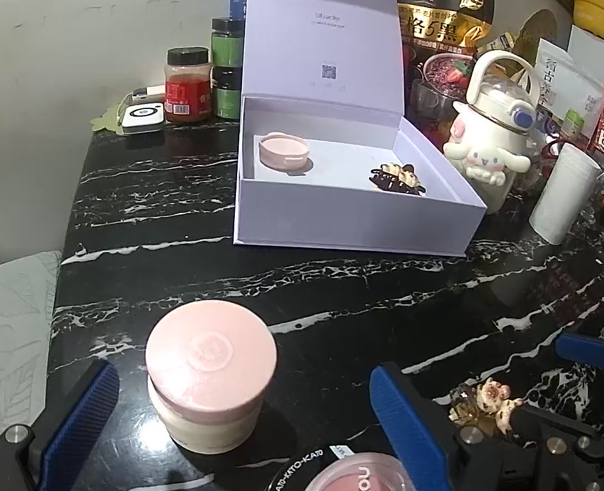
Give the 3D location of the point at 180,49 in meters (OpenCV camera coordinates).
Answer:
(-0.163, -0.289, 0.408)

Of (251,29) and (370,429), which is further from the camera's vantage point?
(251,29)

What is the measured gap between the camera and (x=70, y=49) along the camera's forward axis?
15.75 inches

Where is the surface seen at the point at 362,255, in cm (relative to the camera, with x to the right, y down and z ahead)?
(5.2, 0.8, 28.7)

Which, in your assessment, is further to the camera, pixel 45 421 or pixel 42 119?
pixel 42 119

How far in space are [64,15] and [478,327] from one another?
27.55 inches

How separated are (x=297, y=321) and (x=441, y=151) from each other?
15.67 inches

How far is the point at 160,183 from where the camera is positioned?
0.326 m

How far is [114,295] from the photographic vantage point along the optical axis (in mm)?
211

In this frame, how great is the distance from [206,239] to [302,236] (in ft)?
0.260

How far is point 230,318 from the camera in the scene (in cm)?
13.2

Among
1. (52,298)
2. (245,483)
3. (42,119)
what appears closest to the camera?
(245,483)

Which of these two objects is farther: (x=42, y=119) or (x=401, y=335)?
(x=42, y=119)

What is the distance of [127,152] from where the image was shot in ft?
1.220

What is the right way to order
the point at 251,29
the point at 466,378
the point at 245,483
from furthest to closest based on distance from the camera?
the point at 251,29 > the point at 466,378 > the point at 245,483

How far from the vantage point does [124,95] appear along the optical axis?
49.8 centimetres

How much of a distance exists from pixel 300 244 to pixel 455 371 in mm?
158

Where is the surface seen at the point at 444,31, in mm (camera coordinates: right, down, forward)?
(234, -328, 414)

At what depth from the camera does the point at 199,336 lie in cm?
12.2

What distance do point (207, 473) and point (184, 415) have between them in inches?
2.49

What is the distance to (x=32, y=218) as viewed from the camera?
542 millimetres

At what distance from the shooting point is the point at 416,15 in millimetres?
434

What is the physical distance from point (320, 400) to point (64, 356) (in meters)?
0.163
